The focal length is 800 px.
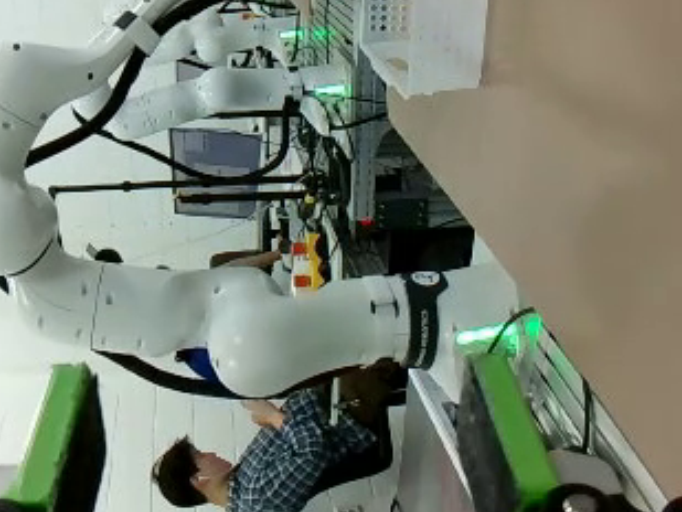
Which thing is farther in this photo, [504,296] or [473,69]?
[504,296]

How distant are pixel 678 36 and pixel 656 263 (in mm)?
138

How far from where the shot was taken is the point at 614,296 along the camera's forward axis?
0.527 meters

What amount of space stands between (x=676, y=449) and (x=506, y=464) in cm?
38.8

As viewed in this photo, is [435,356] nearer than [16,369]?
Yes

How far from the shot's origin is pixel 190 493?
271.0cm

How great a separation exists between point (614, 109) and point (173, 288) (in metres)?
0.599

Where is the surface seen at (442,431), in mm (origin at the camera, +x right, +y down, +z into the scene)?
(152, 259, 1155)

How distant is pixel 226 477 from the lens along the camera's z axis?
2771mm

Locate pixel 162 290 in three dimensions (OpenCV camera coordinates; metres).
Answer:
(-0.212, 0.042, 0.934)

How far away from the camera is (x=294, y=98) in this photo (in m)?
1.989

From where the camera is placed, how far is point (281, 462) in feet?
8.775

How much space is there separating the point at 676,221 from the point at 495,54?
1.018 feet

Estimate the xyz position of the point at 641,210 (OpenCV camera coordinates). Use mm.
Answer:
(193, -26, 487)

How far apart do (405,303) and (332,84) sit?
113.0 cm

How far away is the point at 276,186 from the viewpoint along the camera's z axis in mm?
2452

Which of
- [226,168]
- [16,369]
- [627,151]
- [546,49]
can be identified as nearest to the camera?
[627,151]

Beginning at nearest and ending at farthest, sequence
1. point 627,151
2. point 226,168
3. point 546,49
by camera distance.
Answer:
1. point 627,151
2. point 546,49
3. point 226,168

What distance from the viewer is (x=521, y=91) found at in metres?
0.658

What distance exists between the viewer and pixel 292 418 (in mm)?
2751

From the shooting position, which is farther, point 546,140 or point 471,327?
point 471,327

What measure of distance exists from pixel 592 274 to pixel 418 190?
1.699 m

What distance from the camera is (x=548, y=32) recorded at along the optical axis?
0.594 meters
